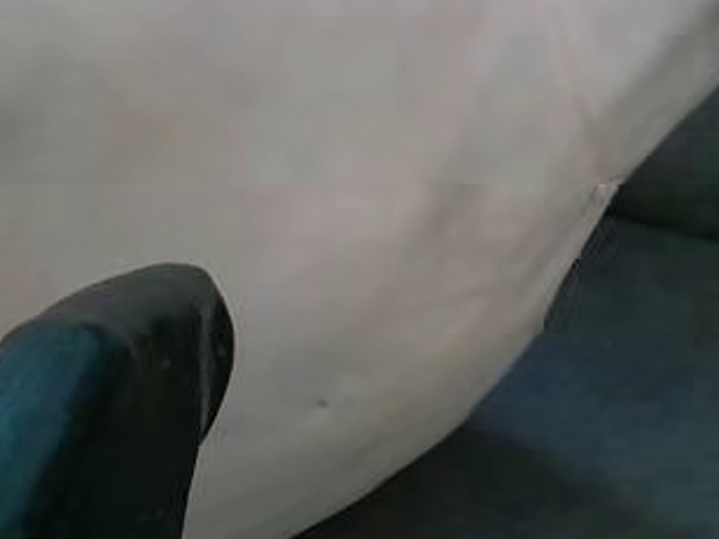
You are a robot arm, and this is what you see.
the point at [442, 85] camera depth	18 cm
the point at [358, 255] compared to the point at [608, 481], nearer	the point at [358, 255]
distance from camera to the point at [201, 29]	15 cm
